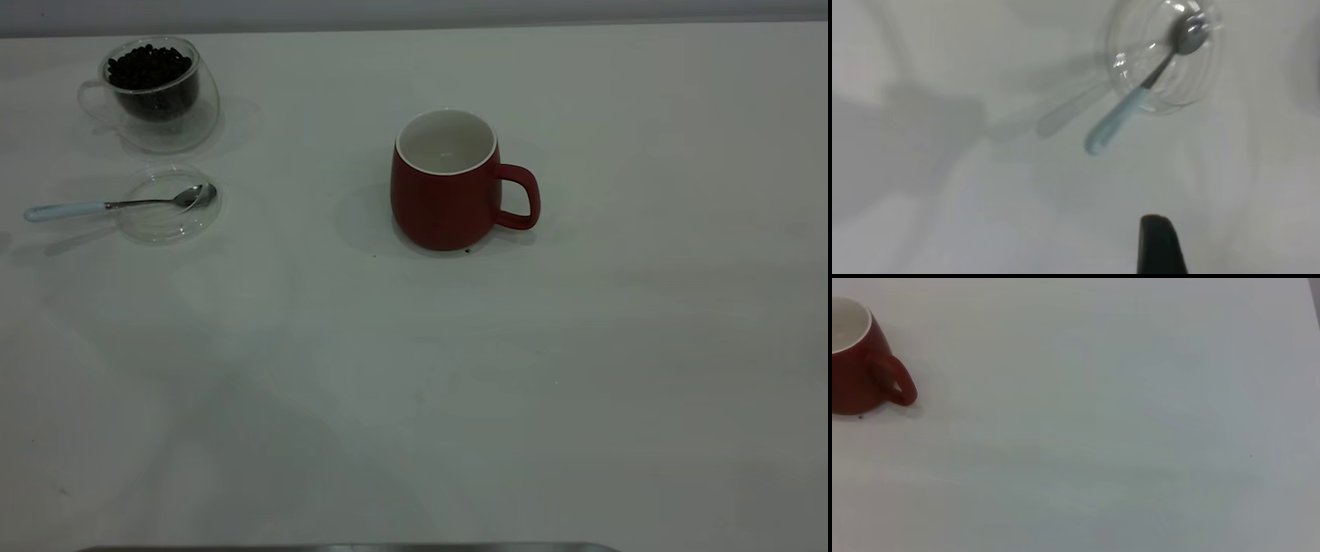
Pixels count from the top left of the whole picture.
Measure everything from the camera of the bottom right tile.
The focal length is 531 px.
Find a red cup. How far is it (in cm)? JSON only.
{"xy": [852, 360], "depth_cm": 48.4}
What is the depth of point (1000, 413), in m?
0.568
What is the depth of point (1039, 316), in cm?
64.5
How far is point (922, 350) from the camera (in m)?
0.604
